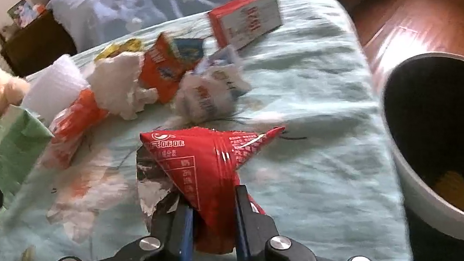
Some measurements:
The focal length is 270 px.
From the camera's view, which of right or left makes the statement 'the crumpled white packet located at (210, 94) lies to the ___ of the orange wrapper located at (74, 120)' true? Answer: right
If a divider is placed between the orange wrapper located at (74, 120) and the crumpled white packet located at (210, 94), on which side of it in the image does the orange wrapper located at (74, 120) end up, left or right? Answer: left
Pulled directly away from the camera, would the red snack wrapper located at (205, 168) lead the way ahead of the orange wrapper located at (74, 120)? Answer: no
